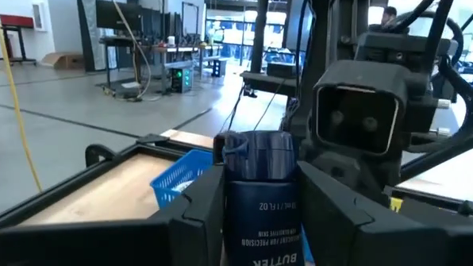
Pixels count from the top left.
Please report the left/right offset of the dark blue toiletry tube located at <259, 194> from the gripper. Report lengths in cm.
left by 0.2 centimeters
